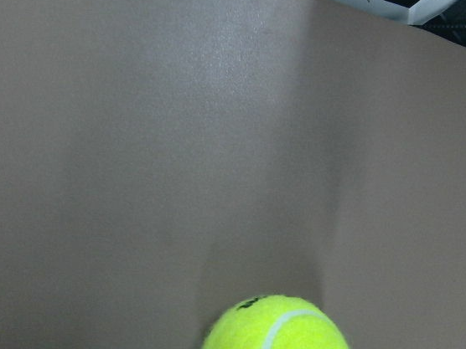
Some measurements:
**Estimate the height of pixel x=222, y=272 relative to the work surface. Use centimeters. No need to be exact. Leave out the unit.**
0

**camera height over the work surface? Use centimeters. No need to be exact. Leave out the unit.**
21

